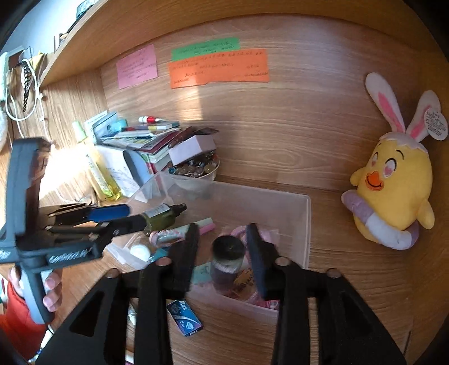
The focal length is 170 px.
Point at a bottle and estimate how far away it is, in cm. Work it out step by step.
Position in the image: (159, 218)
Edge pixels: (159, 205), (169, 226)
Span in pixels = sqrt((169 - 159)^2 + (226 - 205)^2) = 23 px
True span ≈ 3.7 cm
Depth = focal length * true span / span in pixels = 170 * 3.7 / 23 = 27.3 cm
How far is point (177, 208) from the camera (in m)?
0.295
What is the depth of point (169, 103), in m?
0.352
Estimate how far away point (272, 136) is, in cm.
31.6
